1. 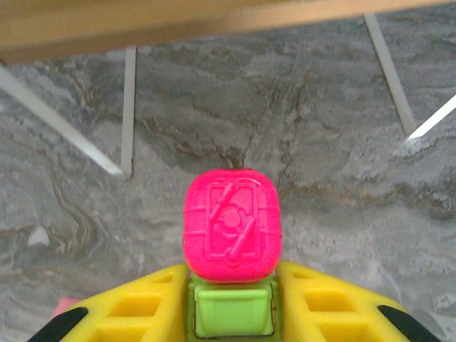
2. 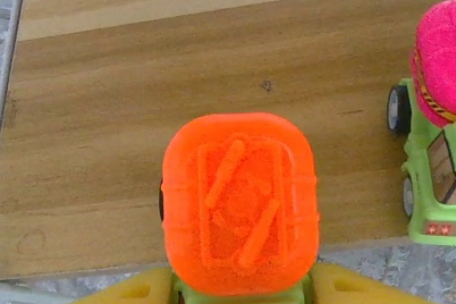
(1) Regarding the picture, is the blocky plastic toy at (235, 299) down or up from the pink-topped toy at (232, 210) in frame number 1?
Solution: Down.
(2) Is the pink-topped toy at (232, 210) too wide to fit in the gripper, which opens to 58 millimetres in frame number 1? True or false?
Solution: False.
